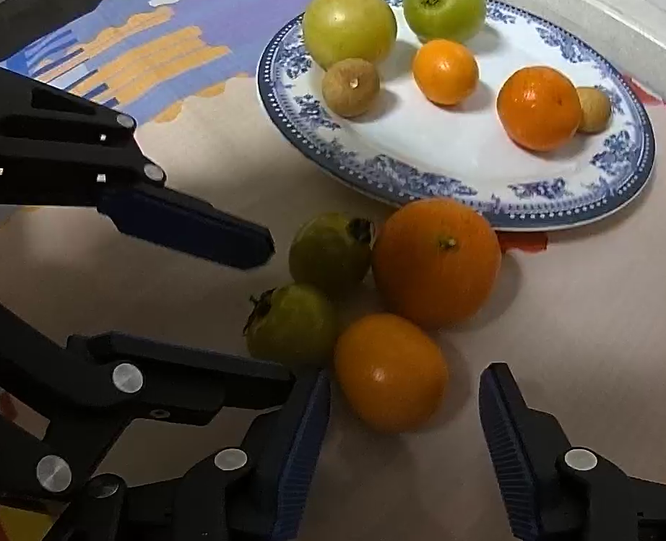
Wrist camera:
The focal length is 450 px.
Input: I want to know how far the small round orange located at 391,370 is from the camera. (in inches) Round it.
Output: 5 inches.
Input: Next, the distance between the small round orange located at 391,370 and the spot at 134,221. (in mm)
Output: 88 millimeters.
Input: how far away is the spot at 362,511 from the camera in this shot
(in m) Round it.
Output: 0.12 meters.
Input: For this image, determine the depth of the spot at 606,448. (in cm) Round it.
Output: 12 centimeters.
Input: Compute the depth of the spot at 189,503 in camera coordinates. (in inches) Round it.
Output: 3 inches.
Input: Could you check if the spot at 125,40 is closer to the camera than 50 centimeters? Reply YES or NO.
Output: YES.
